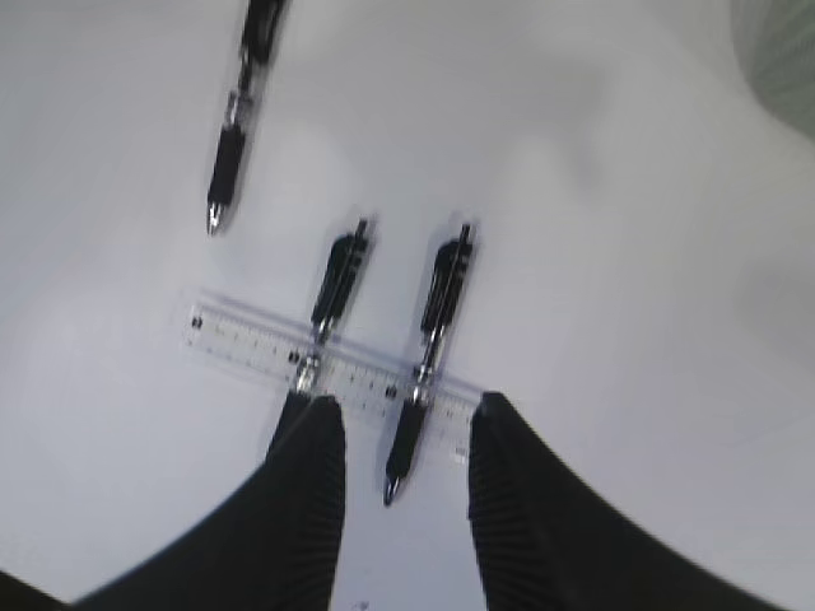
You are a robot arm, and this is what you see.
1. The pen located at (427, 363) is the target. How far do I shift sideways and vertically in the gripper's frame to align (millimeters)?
14 millimeters right; 89 millimeters down
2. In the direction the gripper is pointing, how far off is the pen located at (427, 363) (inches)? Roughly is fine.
6 inches
